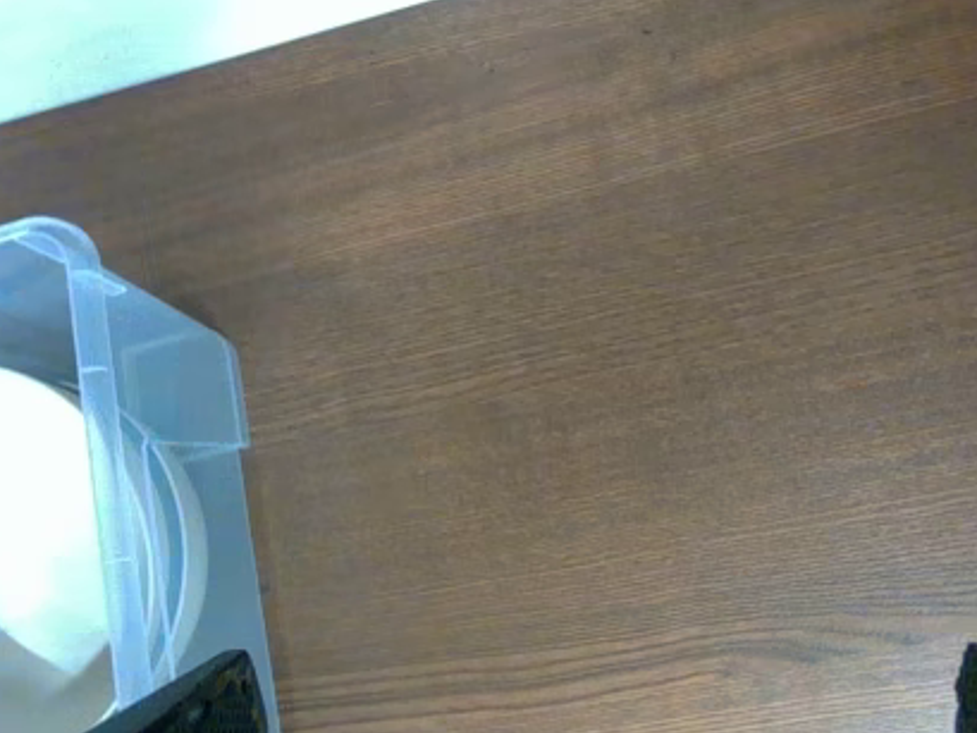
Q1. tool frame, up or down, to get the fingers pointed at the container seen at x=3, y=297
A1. down

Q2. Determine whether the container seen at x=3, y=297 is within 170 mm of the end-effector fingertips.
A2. no

